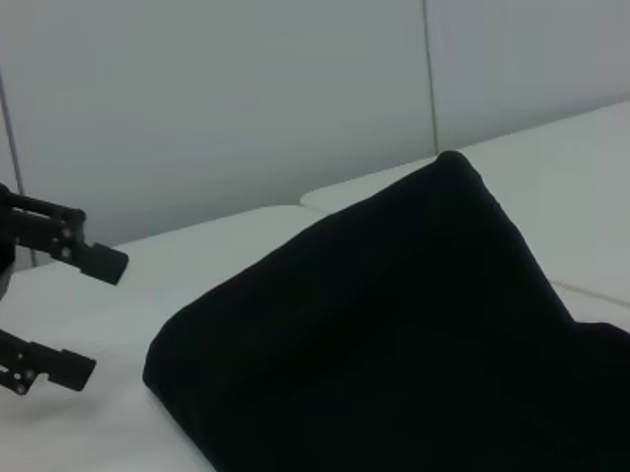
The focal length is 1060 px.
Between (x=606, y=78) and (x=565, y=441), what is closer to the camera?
(x=565, y=441)

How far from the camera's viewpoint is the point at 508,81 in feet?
3.41

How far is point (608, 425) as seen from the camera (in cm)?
47.7

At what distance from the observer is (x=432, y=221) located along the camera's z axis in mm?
543

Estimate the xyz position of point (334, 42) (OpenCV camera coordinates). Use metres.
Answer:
(0.017, -0.172, 0.938)

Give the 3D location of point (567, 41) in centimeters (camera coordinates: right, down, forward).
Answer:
(25.1, -19.4, 106.2)

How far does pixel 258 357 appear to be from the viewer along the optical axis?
1.741ft

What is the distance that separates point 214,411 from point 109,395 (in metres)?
0.08

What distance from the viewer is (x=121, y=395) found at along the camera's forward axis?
22.08 inches

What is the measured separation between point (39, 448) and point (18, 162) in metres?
0.37

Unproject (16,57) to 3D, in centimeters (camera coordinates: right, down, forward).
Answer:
(-23.1, -13.9, 81.0)

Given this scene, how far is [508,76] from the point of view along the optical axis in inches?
40.88

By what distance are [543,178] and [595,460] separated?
1.496 feet

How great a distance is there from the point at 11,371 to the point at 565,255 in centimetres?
36.1

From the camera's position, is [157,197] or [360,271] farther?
[157,197]

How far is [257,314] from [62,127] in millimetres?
367

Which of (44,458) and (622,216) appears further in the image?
(622,216)

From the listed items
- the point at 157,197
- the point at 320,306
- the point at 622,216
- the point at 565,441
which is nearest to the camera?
the point at 565,441

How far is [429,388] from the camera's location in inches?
20.69

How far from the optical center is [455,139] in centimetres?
102.7

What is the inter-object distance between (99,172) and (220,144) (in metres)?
0.11

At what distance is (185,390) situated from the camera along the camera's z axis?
534 mm

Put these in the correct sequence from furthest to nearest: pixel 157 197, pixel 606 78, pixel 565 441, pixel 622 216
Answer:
pixel 606 78
pixel 157 197
pixel 622 216
pixel 565 441
